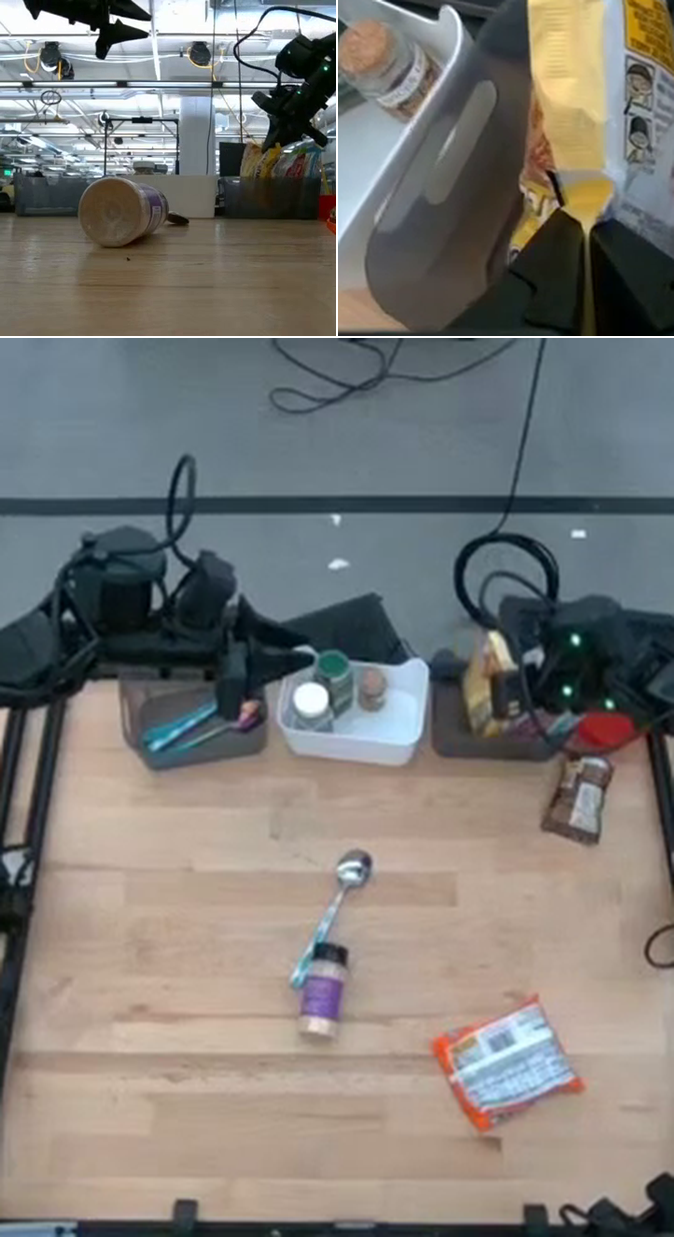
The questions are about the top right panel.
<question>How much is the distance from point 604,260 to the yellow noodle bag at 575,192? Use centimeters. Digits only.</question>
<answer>1.8</answer>
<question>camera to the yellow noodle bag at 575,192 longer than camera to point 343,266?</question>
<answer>No</answer>
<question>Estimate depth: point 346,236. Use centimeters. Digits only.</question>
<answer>20.0</answer>
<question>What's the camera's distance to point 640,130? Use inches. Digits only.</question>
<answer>4.1</answer>
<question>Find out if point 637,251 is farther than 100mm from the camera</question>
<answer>No</answer>
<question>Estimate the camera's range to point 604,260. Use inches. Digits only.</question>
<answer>3.2</answer>
